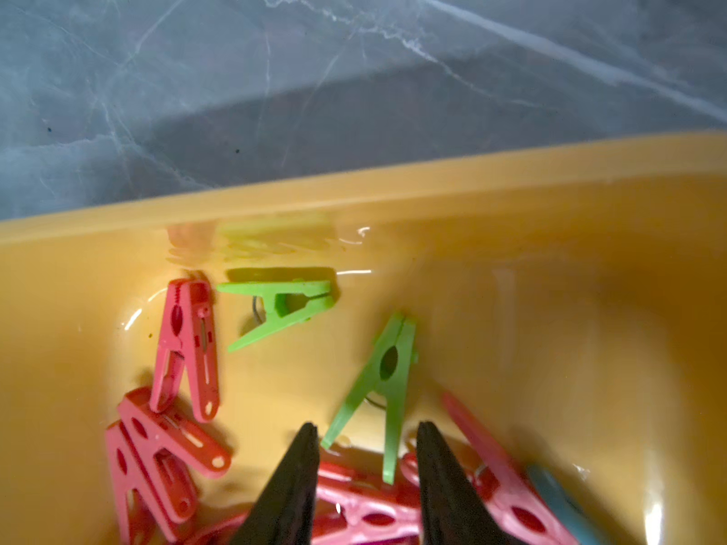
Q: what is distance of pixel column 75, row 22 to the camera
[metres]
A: 0.152 m
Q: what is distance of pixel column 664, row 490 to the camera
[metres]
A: 0.103 m
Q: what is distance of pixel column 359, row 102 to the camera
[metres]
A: 0.122 m
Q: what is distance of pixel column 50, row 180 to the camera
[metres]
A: 0.157 m
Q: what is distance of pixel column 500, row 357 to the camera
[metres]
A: 0.111 m
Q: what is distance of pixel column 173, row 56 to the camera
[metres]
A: 0.140 m
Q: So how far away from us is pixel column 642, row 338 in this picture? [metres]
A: 0.102 m
